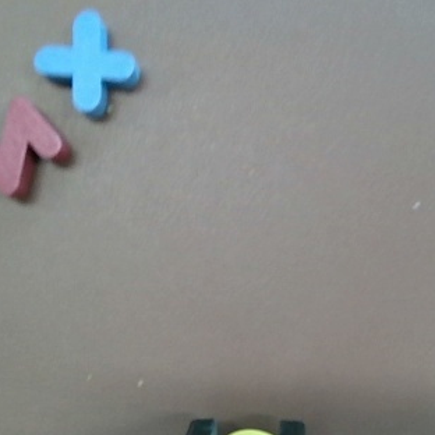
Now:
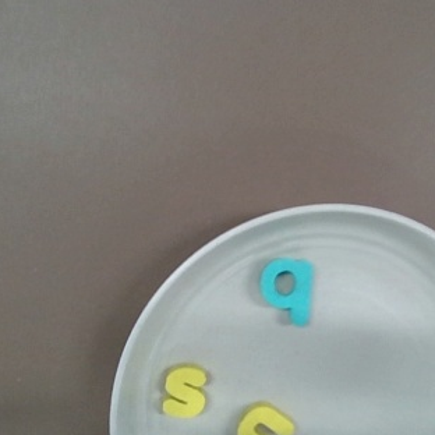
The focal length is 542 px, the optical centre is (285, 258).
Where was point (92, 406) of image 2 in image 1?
out of view
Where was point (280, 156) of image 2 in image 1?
out of view
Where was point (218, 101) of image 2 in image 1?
out of view
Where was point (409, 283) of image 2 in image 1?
out of view
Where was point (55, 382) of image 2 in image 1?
out of view
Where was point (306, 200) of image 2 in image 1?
out of view
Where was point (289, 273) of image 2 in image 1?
out of view
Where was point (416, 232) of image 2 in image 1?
out of view
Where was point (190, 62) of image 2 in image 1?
out of view
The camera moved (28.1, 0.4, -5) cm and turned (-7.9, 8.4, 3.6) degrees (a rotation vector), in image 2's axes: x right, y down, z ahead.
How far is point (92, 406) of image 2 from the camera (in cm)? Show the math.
Same point in image 1: out of view, so can't triangulate
Depth by eye ≈ 25.8 cm
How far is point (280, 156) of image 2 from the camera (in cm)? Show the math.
Same point in image 1: out of view, so can't triangulate
Depth by eye ≈ 26.2 cm
